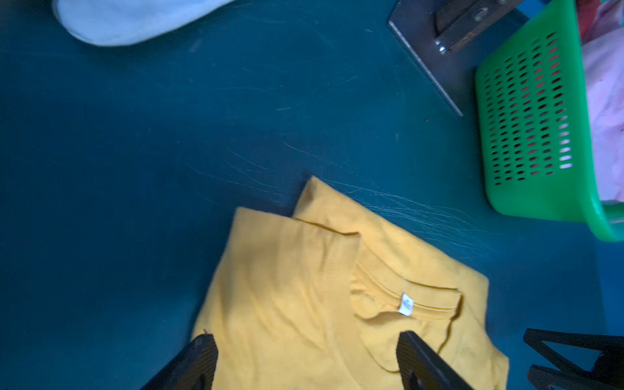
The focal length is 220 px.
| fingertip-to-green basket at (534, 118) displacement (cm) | 22.8 to the right, 6.2 up, 17.1 forward |
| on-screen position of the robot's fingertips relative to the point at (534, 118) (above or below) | below |
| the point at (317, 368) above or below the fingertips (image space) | below |
